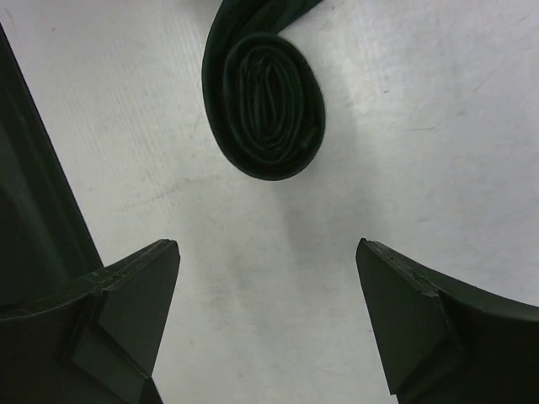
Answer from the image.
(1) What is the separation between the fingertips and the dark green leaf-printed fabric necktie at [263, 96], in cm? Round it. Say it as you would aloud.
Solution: ten centimetres
